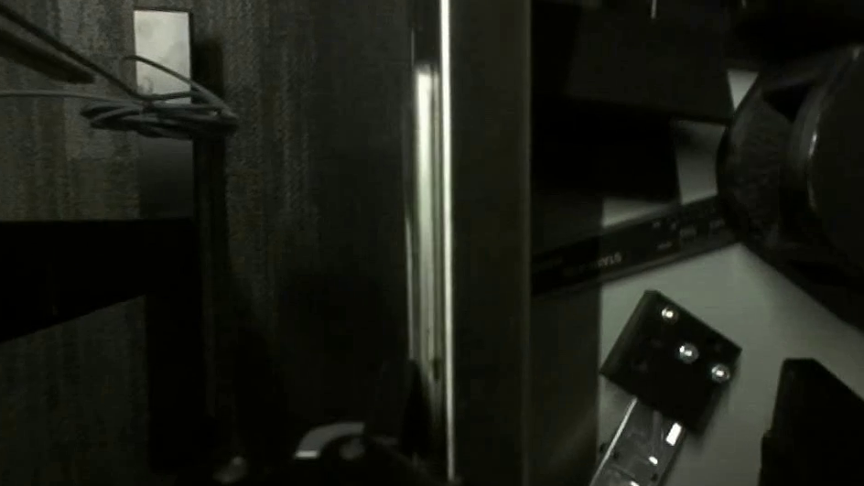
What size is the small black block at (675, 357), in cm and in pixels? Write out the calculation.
Real size ≈ 3.0 cm
Edges: (647, 403), (699, 320)
Size in pixels = √((699 - 647)² + (403 - 320)²) = 98 px
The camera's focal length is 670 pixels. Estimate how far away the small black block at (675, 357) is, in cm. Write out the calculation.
Depth = focal length × real size / size in pixels = 670 × 3.0 / 98 = 20.5 cm
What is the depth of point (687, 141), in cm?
20.7
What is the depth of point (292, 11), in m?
0.998
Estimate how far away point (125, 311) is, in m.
1.011
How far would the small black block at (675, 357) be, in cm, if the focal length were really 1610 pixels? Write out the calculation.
Depth = focal length × real size / size in pixels = 1610 × 3.0 / 98 = 49.3 cm
